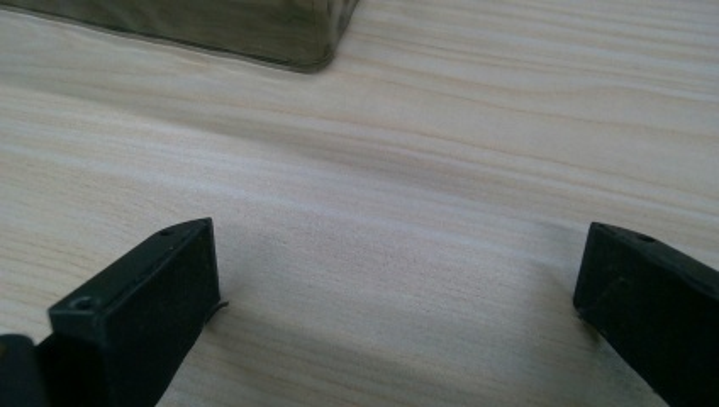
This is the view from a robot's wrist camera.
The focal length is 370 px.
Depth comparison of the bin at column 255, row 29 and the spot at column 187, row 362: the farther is the bin at column 255, row 29.
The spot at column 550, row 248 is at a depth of 10.4 cm.
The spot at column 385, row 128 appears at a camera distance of 12.2 cm.
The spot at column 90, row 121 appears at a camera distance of 12.3 cm.
